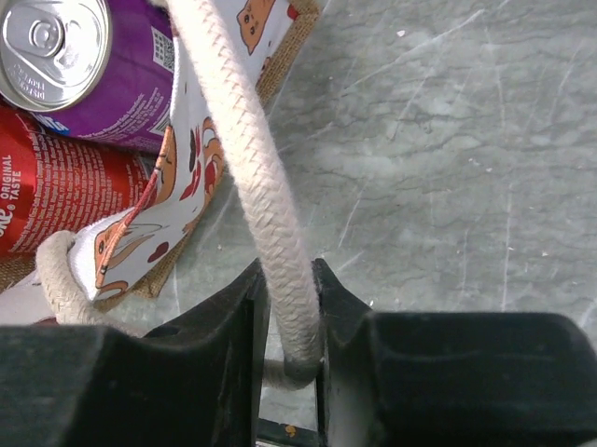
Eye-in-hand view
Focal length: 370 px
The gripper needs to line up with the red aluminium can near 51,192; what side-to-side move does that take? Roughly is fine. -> 96 mm to the left
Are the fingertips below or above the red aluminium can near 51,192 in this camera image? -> Below
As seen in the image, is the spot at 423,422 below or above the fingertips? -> Below
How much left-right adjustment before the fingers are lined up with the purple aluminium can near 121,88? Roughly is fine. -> 65 mm to the left
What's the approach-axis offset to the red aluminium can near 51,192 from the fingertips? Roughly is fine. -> Approximately 16 mm
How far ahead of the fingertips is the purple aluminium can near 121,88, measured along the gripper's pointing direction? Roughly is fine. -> Approximately 41 mm
